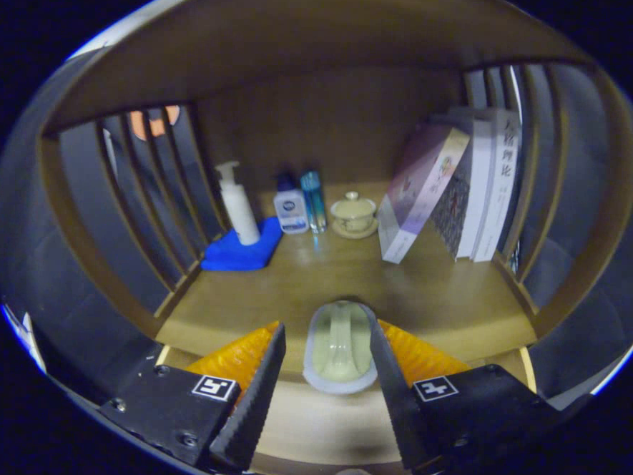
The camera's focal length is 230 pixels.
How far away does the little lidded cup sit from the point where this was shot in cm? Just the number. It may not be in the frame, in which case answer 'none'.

39.1

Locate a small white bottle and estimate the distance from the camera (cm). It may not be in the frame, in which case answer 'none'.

[290, 210], 44.2 cm

